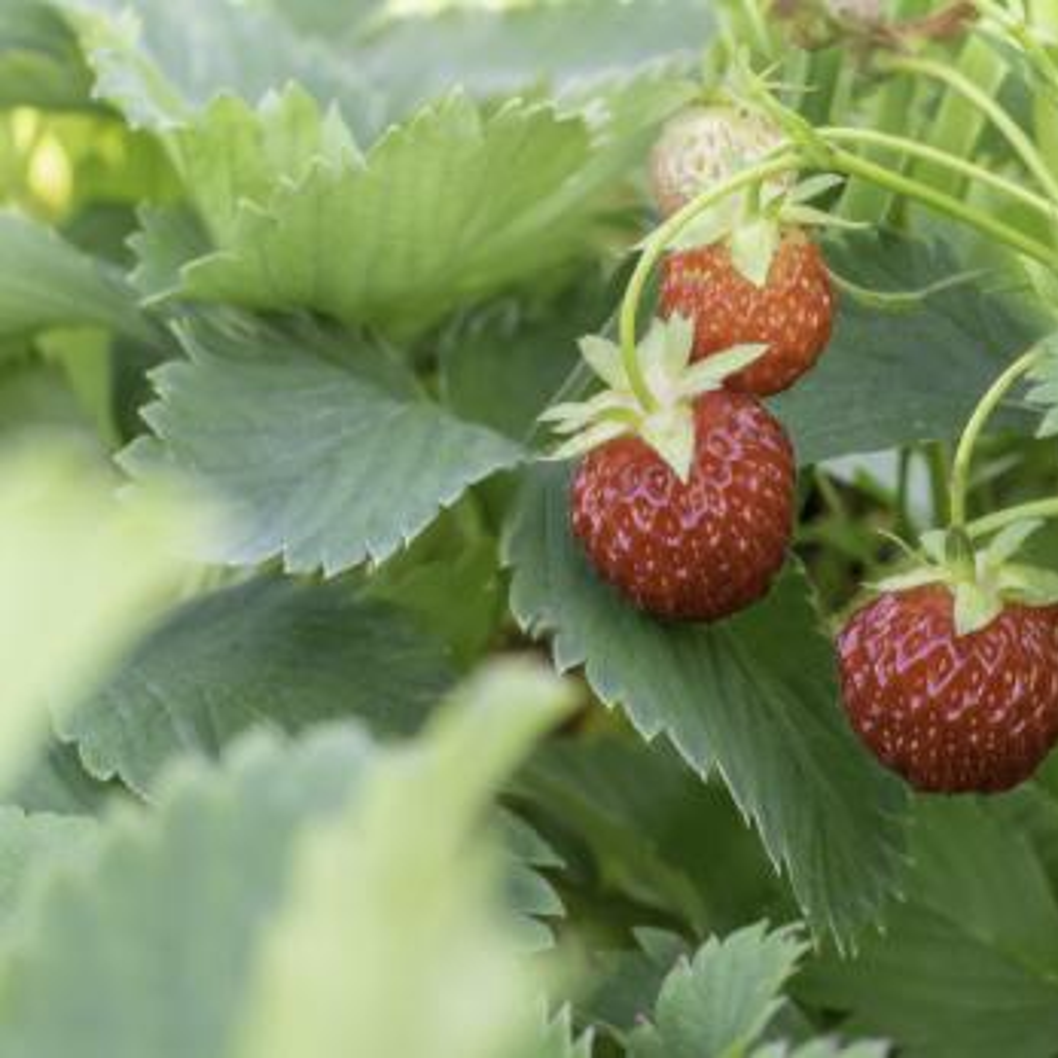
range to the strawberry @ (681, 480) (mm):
460
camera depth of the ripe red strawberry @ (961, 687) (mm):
463
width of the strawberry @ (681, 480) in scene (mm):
27
